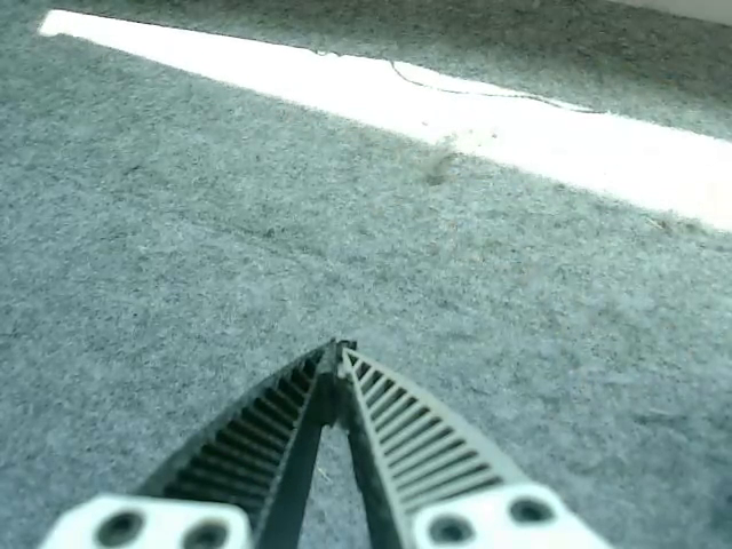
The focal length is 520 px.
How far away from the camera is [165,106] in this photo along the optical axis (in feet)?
1.01

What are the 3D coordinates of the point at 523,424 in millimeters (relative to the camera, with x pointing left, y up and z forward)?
(-62, -60, 205)

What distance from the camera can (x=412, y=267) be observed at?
0.25 m

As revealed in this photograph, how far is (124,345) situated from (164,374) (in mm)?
24

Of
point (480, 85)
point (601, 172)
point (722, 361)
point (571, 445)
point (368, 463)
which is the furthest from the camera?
point (480, 85)

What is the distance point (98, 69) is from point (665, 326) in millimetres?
352

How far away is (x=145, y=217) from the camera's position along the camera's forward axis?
0.26 metres

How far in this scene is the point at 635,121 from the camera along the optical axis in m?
0.31

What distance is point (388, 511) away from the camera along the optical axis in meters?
0.08

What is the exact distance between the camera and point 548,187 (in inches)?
10.92

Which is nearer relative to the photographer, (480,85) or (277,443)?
(277,443)

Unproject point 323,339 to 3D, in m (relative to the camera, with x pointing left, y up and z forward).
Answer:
(0.019, -0.029, 0.225)

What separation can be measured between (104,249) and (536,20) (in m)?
0.32

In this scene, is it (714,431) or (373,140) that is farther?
(373,140)

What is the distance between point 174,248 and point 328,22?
0.21 meters

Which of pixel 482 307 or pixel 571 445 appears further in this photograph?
pixel 482 307

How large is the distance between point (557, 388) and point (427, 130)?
0.16 m

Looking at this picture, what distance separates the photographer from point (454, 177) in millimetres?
280

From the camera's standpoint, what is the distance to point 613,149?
0.29 metres

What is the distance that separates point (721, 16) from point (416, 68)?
0.762ft

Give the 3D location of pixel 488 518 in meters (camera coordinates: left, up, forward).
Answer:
(-0.016, -0.032, 0.067)

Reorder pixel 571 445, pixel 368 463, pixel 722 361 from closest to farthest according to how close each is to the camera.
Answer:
pixel 368 463 < pixel 571 445 < pixel 722 361

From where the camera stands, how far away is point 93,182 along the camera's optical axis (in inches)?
10.78
